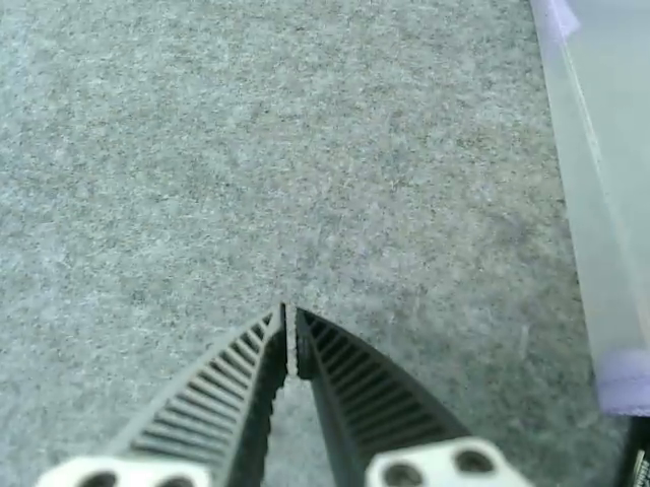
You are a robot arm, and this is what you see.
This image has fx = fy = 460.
the point at <425, 46> further from lens than the pouch at pixel <609, 202>
a. No
b. Yes
Answer:
b
From this vantage point, how far off is the point at <490, 49>?
a. 153 mm
b. 235 mm
Answer:
b
Would you say the point at <196, 209> sits under 100 mm away from the camera?
a. No
b. Yes
Answer:
a
In this image, is the point at <267, 219> over 90 mm away from the camera?
a. No
b. Yes
Answer:
b
In this picture, how far from the camera is the point at <516, 224>?
a. 104 mm
b. 194 mm
Answer:
b
Where along the depth axis is the point at <40, 360>, counting from the camera?
a. 181 mm
b. 838 mm
c. 389 mm
Answer:
a
